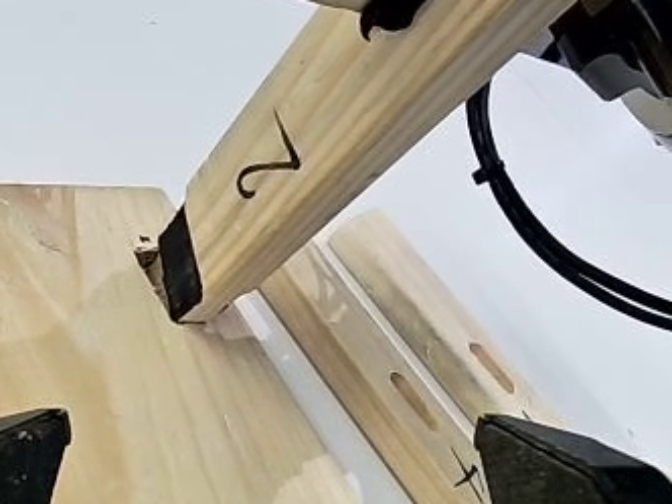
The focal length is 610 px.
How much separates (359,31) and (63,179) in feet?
0.566

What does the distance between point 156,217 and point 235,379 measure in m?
0.076

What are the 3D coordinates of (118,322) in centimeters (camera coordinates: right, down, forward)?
(-7.2, 2.3, 19.7)

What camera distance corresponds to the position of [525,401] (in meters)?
0.312

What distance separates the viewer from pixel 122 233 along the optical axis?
22.6cm

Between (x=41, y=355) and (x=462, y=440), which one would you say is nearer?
(x=41, y=355)

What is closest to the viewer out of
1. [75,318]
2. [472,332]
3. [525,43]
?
[525,43]

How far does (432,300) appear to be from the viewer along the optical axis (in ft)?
1.098

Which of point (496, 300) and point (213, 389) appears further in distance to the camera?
point (496, 300)

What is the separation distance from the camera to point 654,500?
65 millimetres

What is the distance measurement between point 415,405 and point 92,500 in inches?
5.84

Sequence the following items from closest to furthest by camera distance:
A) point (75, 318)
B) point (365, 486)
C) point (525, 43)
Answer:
point (525, 43), point (75, 318), point (365, 486)

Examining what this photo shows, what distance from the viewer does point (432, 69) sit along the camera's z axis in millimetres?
139

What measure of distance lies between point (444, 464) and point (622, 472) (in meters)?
0.183

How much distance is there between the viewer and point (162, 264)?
221mm

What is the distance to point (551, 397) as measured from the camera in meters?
0.369

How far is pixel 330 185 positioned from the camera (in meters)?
0.167

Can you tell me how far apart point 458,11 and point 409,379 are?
0.172m

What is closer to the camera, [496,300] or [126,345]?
[126,345]

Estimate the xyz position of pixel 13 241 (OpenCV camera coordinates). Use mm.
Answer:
(-104, -3, 196)

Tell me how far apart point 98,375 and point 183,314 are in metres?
0.040

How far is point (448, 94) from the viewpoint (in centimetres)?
14.5

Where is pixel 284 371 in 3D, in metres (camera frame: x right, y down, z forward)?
(-0.022, 0.051, 0.258)
